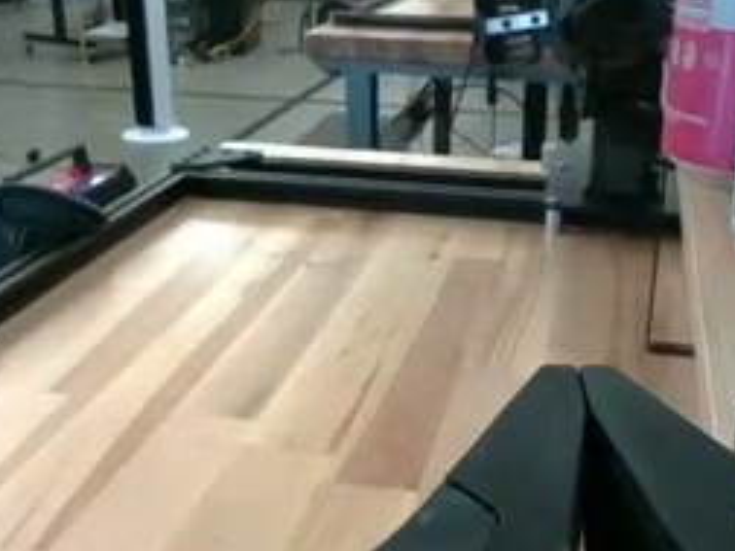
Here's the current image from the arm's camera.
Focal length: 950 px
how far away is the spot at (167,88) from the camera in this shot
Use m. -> 4.61
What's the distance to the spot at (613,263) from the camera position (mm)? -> 662
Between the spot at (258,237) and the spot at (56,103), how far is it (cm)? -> 465
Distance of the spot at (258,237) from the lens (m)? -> 0.73
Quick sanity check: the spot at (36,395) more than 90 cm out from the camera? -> no
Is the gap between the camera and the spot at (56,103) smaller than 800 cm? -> yes
